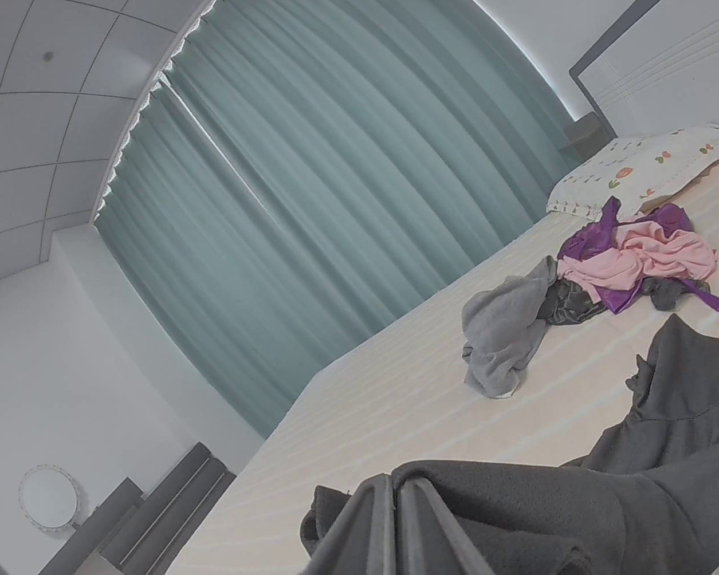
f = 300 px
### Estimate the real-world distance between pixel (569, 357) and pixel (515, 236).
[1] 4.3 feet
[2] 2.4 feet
1

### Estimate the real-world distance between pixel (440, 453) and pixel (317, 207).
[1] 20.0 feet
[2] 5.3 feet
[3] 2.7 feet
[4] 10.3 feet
2

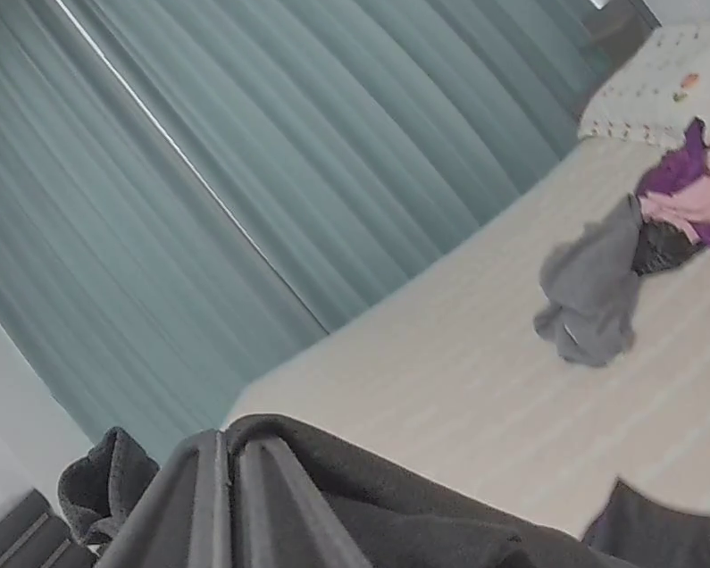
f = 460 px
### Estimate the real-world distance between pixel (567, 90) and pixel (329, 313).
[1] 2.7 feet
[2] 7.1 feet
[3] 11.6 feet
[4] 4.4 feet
4

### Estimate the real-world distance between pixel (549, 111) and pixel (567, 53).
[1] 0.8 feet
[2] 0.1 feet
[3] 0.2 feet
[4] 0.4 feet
1

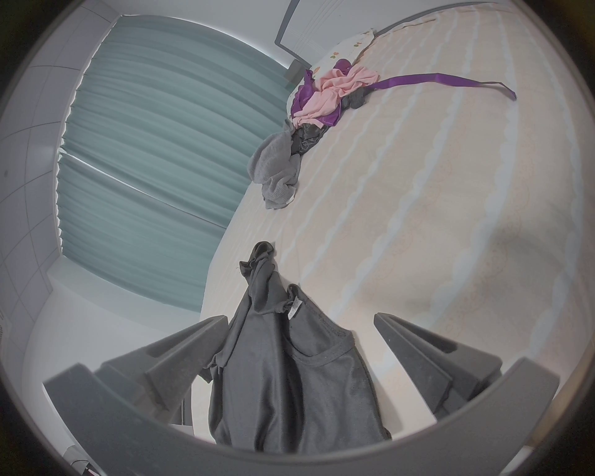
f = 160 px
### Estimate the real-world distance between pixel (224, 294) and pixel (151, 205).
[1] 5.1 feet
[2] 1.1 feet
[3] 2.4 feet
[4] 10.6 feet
1

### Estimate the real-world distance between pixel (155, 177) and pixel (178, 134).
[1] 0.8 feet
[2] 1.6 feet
2

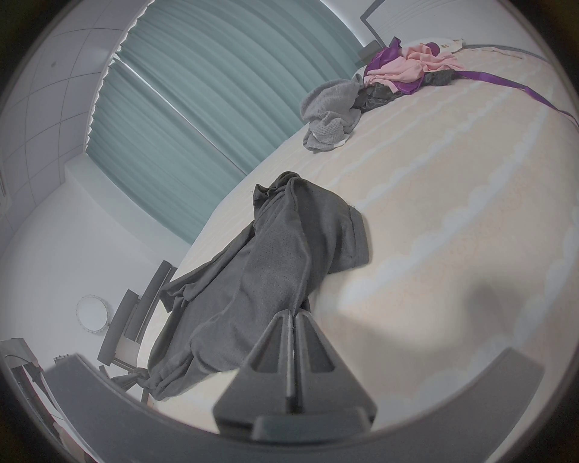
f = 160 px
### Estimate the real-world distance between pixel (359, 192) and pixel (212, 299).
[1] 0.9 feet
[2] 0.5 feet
1

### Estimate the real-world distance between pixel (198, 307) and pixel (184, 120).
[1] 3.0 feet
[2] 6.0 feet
2

